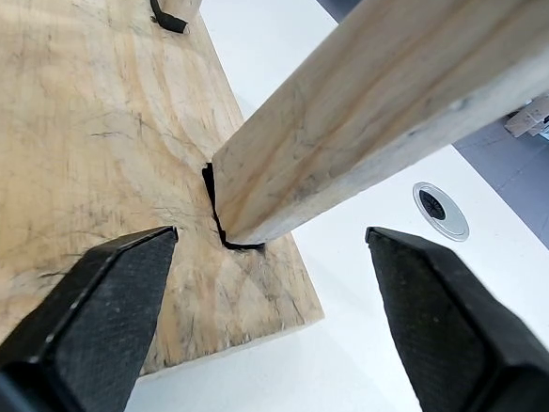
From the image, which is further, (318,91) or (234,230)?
(234,230)

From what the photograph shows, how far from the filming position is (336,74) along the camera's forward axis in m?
0.08

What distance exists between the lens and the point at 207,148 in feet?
0.45

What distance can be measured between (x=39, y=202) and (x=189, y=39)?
0.13m

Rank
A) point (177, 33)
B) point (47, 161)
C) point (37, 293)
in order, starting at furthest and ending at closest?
1. point (177, 33)
2. point (47, 161)
3. point (37, 293)

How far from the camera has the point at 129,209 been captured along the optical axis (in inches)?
4.09

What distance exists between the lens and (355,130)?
0.08 meters

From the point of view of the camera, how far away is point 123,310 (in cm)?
6.7

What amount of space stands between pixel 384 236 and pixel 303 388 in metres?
0.07

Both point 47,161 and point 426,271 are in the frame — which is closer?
point 426,271

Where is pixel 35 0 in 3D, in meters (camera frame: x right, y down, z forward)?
(-0.116, -0.100, 0.140)

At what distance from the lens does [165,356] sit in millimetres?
84

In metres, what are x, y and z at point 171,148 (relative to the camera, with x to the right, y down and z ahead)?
(-0.045, -0.025, 0.127)

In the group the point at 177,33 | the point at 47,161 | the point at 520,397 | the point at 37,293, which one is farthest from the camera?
the point at 177,33

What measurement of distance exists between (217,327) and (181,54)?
5.85 inches

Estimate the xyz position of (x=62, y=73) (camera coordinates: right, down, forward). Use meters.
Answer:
(-0.090, -0.056, 0.124)

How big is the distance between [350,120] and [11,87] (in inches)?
5.01

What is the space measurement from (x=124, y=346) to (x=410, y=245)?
7.4 centimetres

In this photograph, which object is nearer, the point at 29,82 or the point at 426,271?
the point at 426,271

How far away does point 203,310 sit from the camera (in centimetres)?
9.5

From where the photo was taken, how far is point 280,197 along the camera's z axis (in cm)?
9.8

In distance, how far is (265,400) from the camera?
0.344 ft

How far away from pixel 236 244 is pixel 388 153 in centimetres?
6.6
